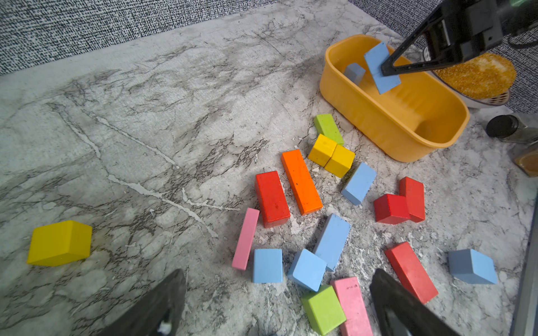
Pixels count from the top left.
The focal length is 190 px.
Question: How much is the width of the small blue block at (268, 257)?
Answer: 2.9 centimetres

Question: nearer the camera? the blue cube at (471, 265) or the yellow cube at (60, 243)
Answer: the yellow cube

